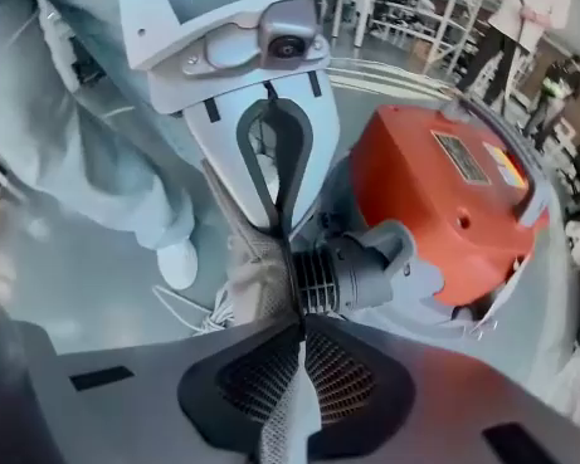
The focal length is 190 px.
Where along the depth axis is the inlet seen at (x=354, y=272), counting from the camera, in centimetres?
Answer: 13.6
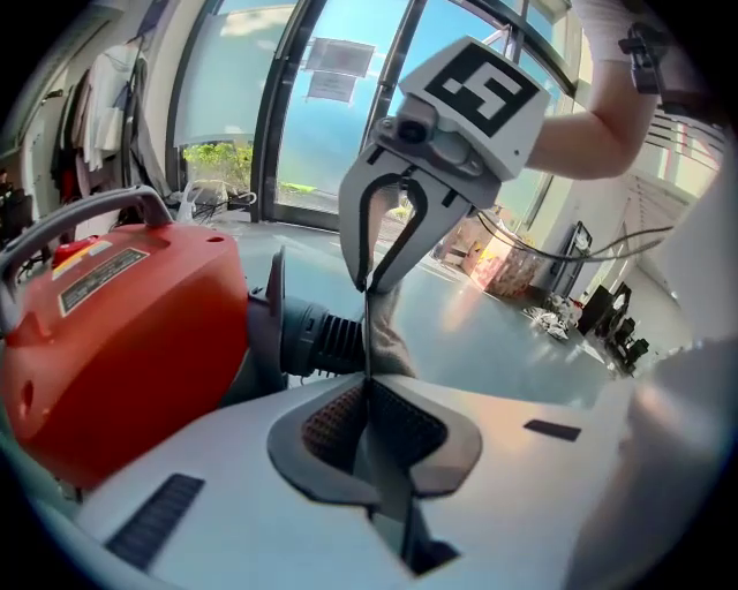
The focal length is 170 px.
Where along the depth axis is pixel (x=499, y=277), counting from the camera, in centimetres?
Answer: 127.4
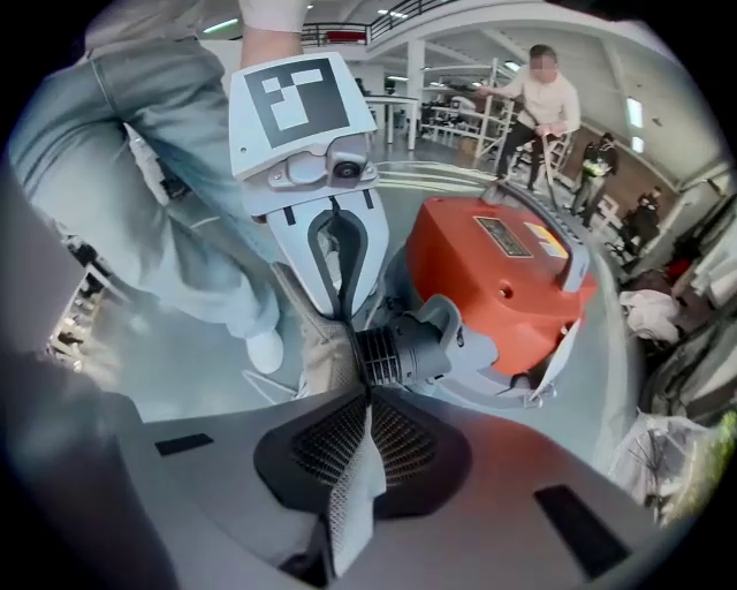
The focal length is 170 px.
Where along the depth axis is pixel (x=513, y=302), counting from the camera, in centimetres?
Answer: 12.2
